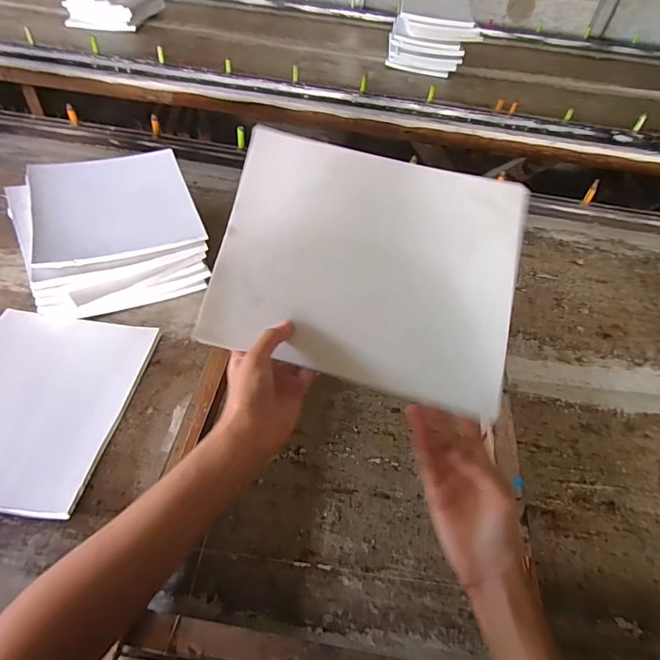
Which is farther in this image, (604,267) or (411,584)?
(604,267)

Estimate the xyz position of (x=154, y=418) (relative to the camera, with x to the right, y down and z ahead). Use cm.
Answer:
(-22.6, 11.4, 56.8)

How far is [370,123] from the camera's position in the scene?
1.244 metres

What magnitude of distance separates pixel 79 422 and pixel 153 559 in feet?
1.008

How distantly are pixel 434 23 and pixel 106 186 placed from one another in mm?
1166

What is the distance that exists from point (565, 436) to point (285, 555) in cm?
40.4

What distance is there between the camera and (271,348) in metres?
0.366

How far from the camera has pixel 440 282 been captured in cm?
40.3

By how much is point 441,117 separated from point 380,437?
983mm

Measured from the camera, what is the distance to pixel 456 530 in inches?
14.74

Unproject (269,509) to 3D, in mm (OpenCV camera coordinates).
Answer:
(-70, 208, 511)

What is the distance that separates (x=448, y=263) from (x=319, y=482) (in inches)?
11.95

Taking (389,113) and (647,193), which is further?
(647,193)

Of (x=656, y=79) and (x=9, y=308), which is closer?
(x=9, y=308)

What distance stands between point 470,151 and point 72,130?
1.061m

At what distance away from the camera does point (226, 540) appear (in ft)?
1.579

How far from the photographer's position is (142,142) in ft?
3.154

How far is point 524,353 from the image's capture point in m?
0.691

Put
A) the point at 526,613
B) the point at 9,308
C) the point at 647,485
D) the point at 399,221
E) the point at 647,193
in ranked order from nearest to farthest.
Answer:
the point at 526,613 < the point at 399,221 < the point at 647,485 < the point at 9,308 < the point at 647,193

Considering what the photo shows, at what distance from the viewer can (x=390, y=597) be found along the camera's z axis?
46.2 cm

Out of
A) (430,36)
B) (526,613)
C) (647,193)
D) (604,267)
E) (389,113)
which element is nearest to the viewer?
(526,613)

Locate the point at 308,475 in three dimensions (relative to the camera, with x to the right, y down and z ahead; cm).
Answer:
(-2.5, 17.8, 53.9)

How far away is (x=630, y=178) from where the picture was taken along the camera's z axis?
186.5cm
